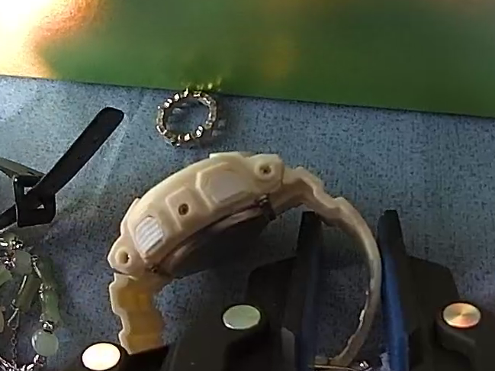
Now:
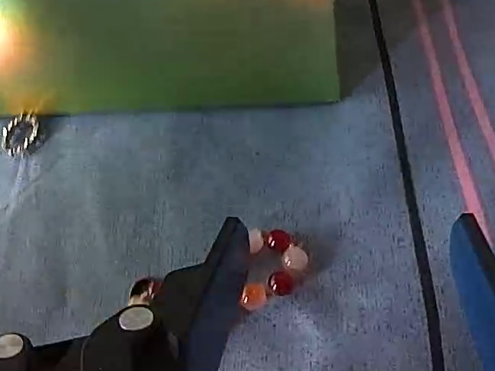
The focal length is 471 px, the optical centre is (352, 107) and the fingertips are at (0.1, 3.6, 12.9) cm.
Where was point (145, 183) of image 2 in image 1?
[395, 199]
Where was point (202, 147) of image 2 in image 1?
[463, 164]
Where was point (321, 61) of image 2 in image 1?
out of view
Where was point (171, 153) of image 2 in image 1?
[424, 167]
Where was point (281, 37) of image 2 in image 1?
out of view
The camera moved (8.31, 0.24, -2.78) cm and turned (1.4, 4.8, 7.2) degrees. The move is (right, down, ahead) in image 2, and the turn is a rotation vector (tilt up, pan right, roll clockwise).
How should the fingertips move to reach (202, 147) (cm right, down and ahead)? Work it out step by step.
In image 1: (463, 164)
Lens distortion: small
Corrected for the turn = (463, 164) rotated by (-1.4, -4.8, -7.2) degrees = (429, 163)
Disparity in x = 429 - 202 = 227 px
Pixels from centre = 429 - 352 = 77 px
Depth = (focal length * move right - pixels from centre * move ahead) / disparity = (471 * 8.31 - 77 * (-2.78)) / 227 = (3914.01 - (-214.06)) / 227 = 4128.07 / 227 = 18.2 cm
Right of the camera ~ -6.0 cm
Down from the camera ~ 1.6 cm
From the fingertips = (right, down, depth) - fingertips = (-6.0, 1.6, 18.2) - (0.1, 3.6, 12.9) = (-6.1, -2.0, 5.3) cm
Between the fingers? no
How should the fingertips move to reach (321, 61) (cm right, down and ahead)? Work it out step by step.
In image 1: out of view, so can't triangulate
Depth ~ 16.7 cm
Right of the camera = (x - centre x) * depth / focal length = (321 - 352) * 16.7 / 471 = -1.1 cm
Down from the camera = (y - centre y) * depth / focal length = (61 - 107) * 16.7 / 471 = -1.6 cm
From the fingertips = (right, down, depth) - fingertips = (-1.1, -1.6, 16.7) - (0.1, 3.6, 12.9) = (-1.2, -5.2, 3.8) cm
Between the fingers? no
